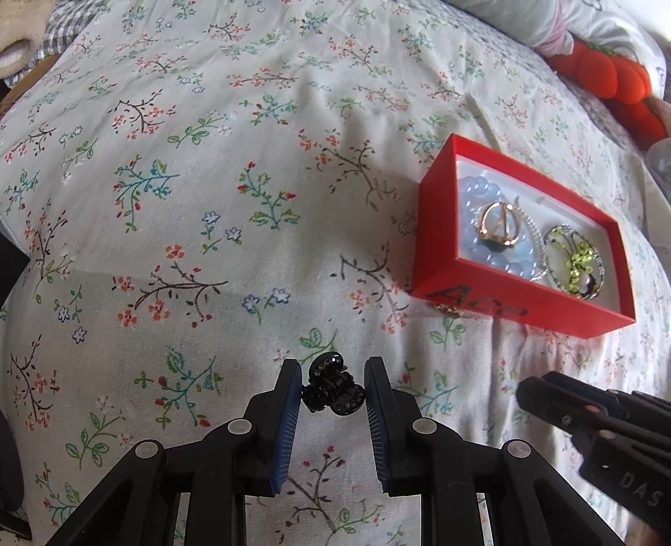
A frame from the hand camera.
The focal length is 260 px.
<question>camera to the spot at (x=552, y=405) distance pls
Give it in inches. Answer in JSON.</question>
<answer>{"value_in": 4.5}</answer>
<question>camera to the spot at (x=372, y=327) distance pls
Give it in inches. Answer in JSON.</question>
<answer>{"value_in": 6.6}</answer>
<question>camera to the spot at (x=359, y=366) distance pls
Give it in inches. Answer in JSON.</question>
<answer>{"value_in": 6.3}</answer>
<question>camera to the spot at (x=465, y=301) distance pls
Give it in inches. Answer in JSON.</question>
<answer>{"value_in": 7.0}</answer>
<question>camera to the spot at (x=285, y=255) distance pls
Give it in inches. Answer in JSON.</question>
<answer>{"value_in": 6.6}</answer>
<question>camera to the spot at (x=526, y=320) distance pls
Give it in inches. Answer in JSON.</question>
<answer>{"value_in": 7.5}</answer>
